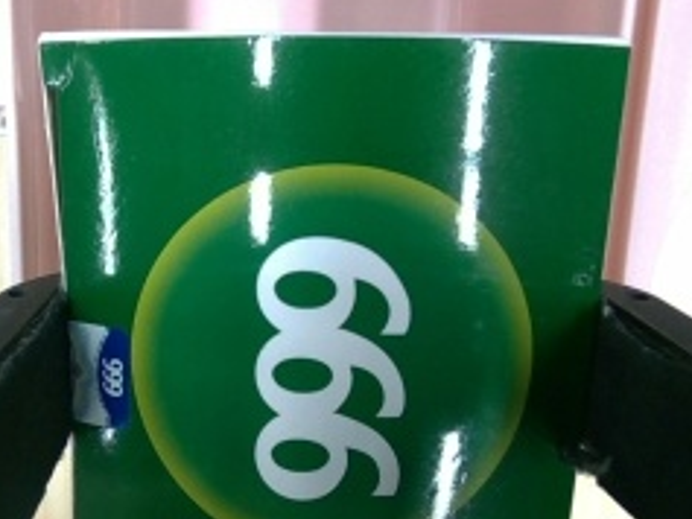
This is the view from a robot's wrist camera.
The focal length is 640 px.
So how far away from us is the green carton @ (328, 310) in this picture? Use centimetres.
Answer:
8
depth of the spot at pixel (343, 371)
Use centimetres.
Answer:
8
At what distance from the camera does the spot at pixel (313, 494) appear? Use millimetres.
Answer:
85
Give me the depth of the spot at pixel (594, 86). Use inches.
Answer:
3
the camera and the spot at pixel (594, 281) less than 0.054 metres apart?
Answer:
No.
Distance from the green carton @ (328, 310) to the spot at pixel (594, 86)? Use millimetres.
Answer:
42
